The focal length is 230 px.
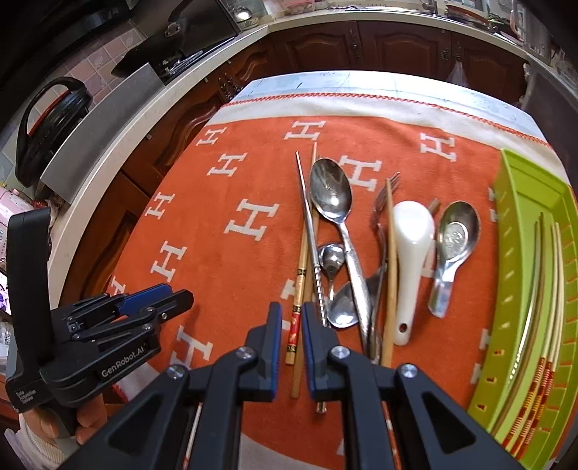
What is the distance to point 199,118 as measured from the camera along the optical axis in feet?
1.63

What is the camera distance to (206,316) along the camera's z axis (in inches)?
7.57

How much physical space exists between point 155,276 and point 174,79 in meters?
0.53

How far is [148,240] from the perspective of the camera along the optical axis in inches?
10.68

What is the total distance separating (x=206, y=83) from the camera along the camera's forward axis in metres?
0.47

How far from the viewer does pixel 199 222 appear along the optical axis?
0.25m

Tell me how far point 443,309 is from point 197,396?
133 millimetres

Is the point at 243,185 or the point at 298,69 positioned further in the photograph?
the point at 298,69

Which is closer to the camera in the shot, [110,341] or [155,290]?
[110,341]

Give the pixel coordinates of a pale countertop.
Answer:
(105, 158)

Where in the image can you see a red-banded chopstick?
(298, 313)

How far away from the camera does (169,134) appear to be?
423 millimetres

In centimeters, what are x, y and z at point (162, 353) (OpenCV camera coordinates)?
(-13.3, 12.1, 18.4)

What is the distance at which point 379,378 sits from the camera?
6.6 cm

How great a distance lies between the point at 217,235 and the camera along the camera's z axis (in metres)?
0.23

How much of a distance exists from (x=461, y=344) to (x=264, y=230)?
0.20 m

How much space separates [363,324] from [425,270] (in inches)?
2.68

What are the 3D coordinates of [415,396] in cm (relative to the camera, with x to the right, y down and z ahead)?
(4.1, 5.0, 4.9)

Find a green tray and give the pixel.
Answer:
(510, 232)

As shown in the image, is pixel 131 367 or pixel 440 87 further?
pixel 440 87

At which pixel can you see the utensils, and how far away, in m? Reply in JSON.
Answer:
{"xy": [348, 247], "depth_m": 0.182}
